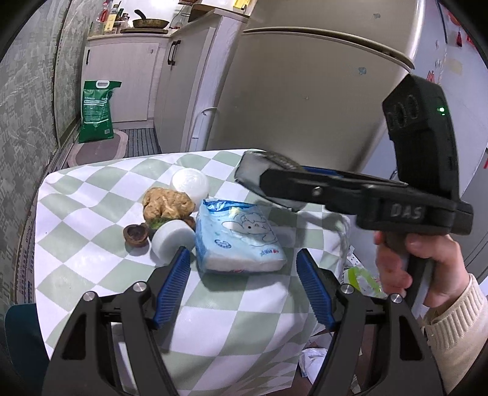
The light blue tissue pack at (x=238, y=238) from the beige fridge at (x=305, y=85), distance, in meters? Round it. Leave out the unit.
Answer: 0.24
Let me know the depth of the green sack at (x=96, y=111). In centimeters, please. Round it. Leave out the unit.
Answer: 81
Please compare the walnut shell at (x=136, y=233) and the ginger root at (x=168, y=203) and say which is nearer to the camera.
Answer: walnut shell
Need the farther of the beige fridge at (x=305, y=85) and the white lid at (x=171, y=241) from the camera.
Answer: beige fridge
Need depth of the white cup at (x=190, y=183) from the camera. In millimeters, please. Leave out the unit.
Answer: 176
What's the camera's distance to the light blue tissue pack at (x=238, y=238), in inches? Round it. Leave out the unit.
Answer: 5
